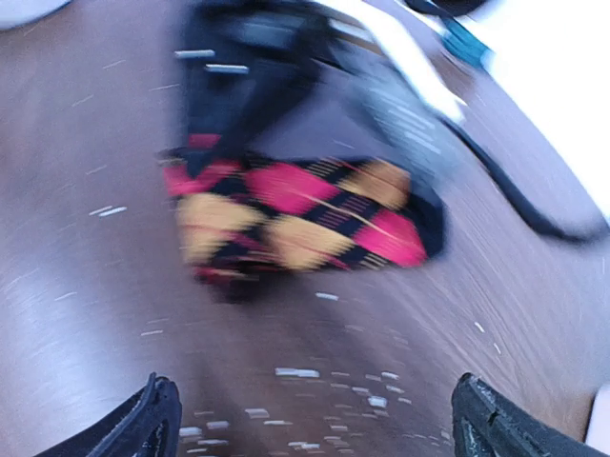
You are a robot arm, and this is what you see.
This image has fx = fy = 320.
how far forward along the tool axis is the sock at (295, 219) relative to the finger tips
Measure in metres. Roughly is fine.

0.10 m.

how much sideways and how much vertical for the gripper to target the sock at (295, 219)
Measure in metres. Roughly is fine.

0.01 m left / 0.02 m up.

